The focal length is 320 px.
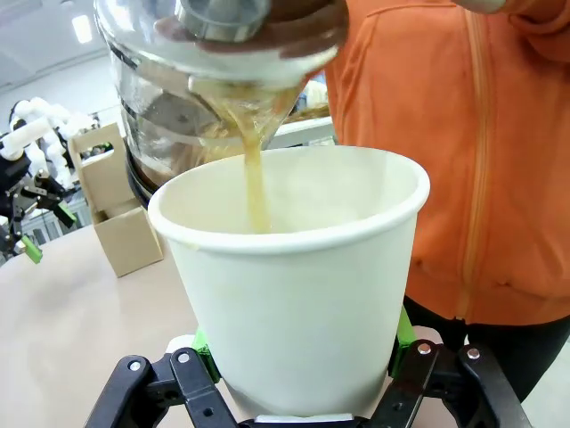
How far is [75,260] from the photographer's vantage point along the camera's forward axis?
543 millimetres

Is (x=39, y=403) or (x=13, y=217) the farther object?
(x=13, y=217)

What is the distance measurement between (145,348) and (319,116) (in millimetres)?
1888

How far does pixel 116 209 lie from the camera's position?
52.0cm

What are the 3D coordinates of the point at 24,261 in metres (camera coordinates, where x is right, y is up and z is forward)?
(-0.622, -0.094, 0.591)

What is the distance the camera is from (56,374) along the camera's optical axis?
0.873ft

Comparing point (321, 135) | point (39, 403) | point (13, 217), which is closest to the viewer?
point (39, 403)

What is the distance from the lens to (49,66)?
4278mm

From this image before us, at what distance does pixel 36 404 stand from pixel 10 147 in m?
0.296

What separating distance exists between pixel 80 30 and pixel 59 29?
15.84 inches

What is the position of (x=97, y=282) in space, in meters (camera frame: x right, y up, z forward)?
(-0.298, -0.095, 0.450)

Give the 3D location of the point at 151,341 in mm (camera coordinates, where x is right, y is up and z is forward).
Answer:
(-142, -126, 309)

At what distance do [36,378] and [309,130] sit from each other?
162.5 cm

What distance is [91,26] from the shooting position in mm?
3314

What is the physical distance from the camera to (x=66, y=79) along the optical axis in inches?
185.63

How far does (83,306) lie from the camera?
0.392 m

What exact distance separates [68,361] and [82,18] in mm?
4361

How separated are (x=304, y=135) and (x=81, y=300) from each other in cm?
146.3

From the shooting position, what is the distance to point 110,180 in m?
0.490

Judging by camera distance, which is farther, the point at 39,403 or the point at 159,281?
the point at 159,281

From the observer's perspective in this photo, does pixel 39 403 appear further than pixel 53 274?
No

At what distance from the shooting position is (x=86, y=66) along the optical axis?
4.841m

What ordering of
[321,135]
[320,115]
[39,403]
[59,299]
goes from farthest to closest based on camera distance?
1. [320,115]
2. [321,135]
3. [59,299]
4. [39,403]
